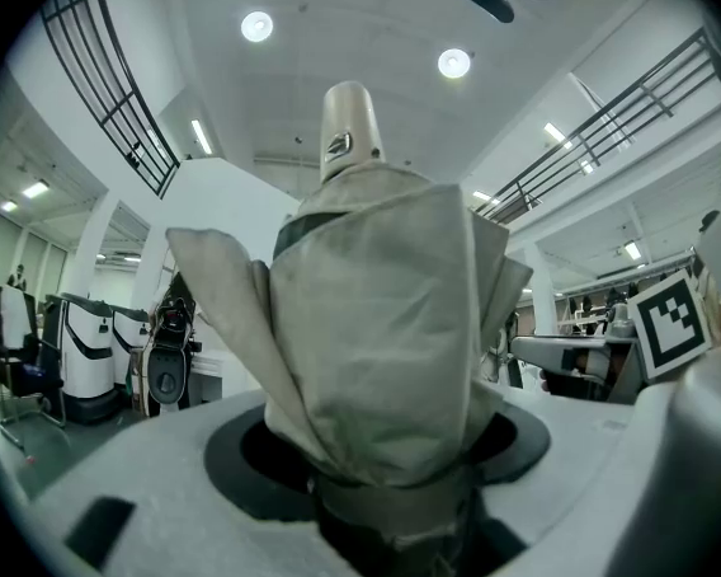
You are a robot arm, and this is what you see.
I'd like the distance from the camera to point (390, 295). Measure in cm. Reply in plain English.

The camera is separated from point (390, 295) by 9.5 centimetres.

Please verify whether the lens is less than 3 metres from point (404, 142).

Nope

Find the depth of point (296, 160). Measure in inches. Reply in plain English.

The range from the camera to point (296, 160) is 189.4 inches.

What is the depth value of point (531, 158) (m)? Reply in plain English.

The camera sees point (531, 158) at a depth of 3.441 metres.

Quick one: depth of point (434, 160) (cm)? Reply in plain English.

Point (434, 160) is at a depth of 449.9 centimetres.

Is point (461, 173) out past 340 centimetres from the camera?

Yep

